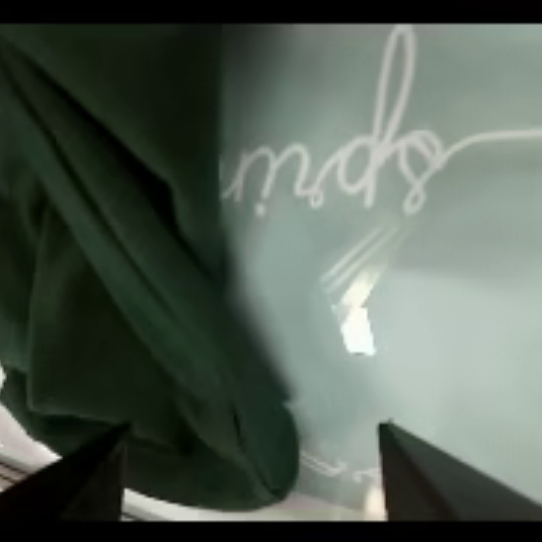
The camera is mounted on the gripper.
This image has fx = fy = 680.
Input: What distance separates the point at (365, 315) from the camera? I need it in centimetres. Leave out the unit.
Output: 21.0
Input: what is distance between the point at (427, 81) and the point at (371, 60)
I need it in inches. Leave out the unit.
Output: 0.6
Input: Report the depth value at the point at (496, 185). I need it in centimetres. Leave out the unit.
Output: 16.4
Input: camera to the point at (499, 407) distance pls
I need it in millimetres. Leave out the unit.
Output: 199
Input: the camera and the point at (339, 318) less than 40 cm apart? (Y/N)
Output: Y
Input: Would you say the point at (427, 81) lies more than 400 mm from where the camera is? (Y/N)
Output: N
